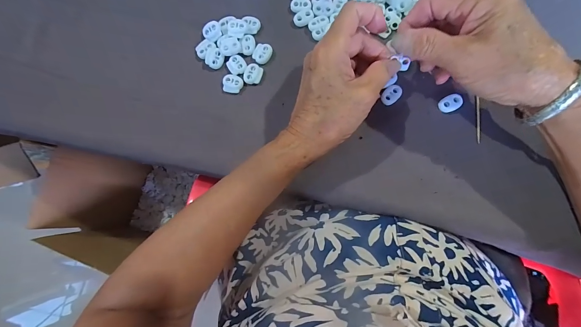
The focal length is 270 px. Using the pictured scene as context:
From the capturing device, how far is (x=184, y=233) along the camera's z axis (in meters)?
0.226

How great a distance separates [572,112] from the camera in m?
0.184

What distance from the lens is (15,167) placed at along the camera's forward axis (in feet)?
2.451

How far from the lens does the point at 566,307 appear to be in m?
0.271

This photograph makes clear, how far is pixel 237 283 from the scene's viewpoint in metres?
0.302

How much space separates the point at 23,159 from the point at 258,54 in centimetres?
86.1

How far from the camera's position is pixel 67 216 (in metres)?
0.635

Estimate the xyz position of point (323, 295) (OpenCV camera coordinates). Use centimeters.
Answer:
(2.6, 10.5, 21.2)

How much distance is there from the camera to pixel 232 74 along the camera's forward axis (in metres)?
0.288

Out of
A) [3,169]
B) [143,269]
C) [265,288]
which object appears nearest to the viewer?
[143,269]

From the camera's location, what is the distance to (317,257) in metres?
0.243

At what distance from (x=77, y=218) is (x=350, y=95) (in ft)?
2.467

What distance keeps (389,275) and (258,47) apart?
259 millimetres

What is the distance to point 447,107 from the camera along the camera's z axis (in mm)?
260

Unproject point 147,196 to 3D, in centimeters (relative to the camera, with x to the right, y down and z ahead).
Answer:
(-44.6, 10.3, 83.0)

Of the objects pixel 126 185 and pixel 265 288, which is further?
pixel 126 185

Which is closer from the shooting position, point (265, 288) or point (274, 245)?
point (265, 288)

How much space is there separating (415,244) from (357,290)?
0.070m

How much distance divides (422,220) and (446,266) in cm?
4.4

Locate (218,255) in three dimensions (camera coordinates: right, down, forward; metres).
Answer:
(-0.065, 0.083, 0.240)

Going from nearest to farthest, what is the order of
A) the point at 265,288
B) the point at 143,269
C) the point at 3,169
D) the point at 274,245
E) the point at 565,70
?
the point at 565,70, the point at 143,269, the point at 265,288, the point at 274,245, the point at 3,169

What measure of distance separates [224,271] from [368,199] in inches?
7.85

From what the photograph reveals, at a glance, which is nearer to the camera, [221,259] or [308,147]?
[308,147]
